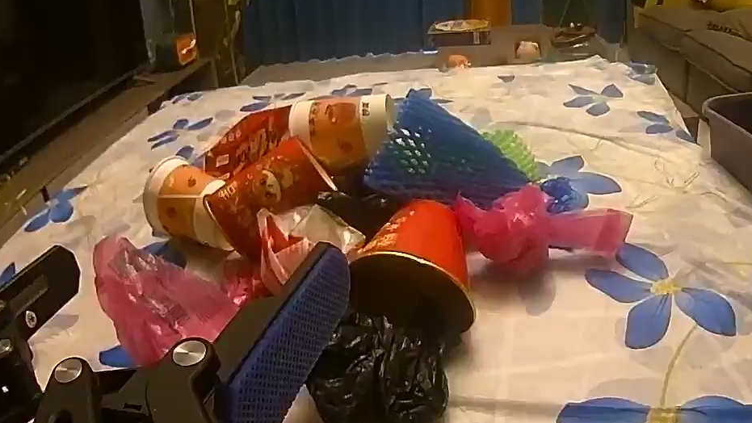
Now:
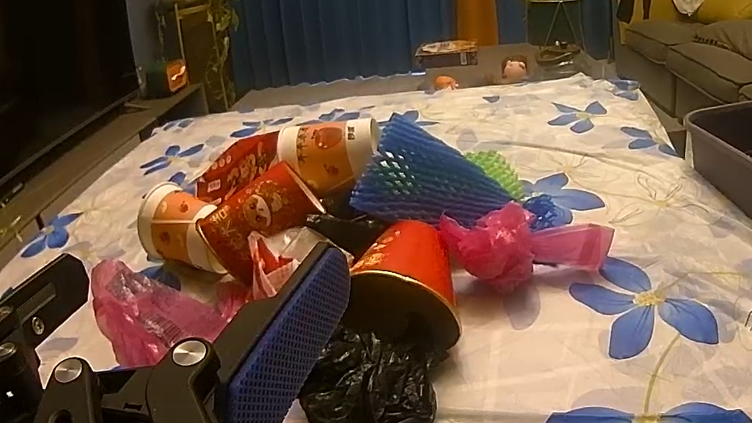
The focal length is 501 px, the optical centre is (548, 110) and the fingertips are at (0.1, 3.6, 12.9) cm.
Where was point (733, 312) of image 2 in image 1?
[750, 303]
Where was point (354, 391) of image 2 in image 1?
[365, 377]
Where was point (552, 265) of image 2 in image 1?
[567, 249]
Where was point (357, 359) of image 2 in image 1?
[368, 344]
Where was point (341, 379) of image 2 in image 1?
[352, 366]
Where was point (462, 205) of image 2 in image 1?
[478, 185]
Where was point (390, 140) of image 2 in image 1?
[406, 117]
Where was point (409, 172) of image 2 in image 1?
[425, 150]
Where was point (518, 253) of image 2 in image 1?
[535, 236]
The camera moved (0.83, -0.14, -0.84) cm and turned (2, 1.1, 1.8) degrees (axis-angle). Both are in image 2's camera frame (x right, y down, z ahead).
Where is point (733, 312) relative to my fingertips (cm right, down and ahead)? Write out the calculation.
Match in image 1: (750, 303)
Lens distortion: too large to triangulate
Depth by eye ≈ 29.6 cm
Right of the camera ≈ 12.2 cm
Down from the camera ≈ 13.3 cm
Offset = (right, down, depth) − fingertips = (12.2, 13.3, 29.6) − (0.1, 3.6, 12.9) = (12.1, 9.7, 16.7) cm
Would the fingertips close on that exact spot? no
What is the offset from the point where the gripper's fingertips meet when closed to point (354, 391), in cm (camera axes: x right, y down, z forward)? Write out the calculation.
Match in image 1: (365, 377)
Lens distortion: too large to triangulate
Depth by eye ≈ 19.7 cm
Right of the camera ≈ -9.2 cm
Down from the camera ≈ 13.3 cm
Offset = (right, down, depth) − fingertips = (-9.2, 13.3, 19.7) − (0.1, 3.6, 12.9) = (-9.3, 9.7, 6.8) cm
Would the fingertips close on that exact spot? no
